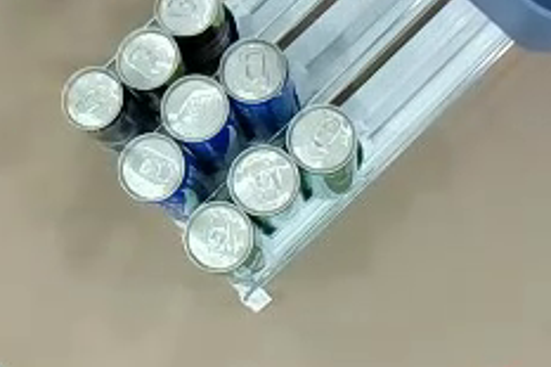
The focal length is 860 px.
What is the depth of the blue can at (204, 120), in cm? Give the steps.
Actual size ≈ 4.7 cm
Opposite edges: (180, 143), (227, 99)
Size in the image = √((227 - 180)² + (143 - 99)²) = 64 px
Distance = focal length · actual size / size in the image = 860 · 4.7 / 64 = 63.2 cm
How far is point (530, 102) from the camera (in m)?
0.734
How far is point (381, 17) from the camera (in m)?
0.767
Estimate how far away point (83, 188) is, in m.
0.790
